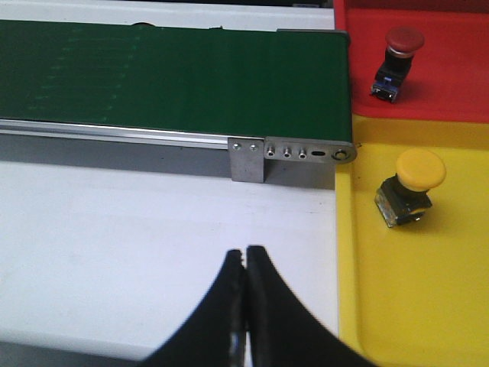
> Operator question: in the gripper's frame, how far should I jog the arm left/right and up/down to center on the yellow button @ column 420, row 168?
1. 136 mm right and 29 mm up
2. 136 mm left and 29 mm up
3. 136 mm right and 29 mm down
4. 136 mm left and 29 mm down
3. 136 mm right and 29 mm down
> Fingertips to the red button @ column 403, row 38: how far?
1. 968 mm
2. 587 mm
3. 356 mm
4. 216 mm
3. 356 mm
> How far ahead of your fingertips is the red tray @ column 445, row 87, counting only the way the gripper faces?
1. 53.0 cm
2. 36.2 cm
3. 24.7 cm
2. 36.2 cm
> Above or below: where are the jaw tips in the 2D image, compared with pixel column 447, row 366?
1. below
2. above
2. above
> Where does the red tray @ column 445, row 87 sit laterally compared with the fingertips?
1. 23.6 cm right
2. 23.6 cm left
1. 23.6 cm right
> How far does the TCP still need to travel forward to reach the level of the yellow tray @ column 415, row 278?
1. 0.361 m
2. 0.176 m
2. 0.176 m
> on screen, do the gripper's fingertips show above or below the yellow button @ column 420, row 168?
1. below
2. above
1. below
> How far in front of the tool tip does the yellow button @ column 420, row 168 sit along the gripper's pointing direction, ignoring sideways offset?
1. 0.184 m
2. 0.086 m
1. 0.184 m
